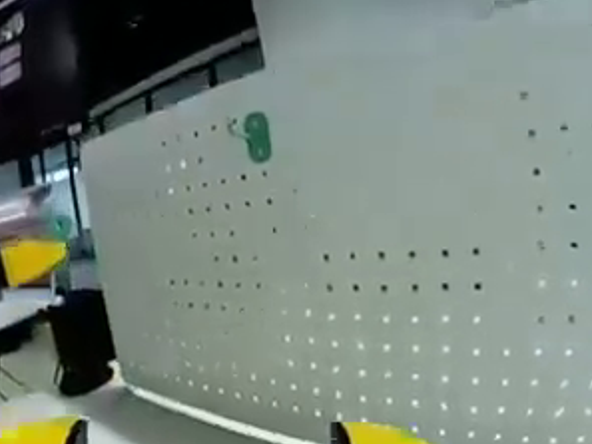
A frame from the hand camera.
Say the depth of point (x=475, y=437).

30.6 centimetres from the camera.

I'm trying to figure out how much farther back point (x=140, y=104) is than point (x=116, y=281). Any idea?

407.7 centimetres behind.

Give me the direct distance from point (x=511, y=395) to point (x=475, y=437).

roughly 5.1 centimetres

Depth check: which is nearer the camera, point (x=407, y=241) or point (x=58, y=170)?

Pretty sure it's point (x=407, y=241).

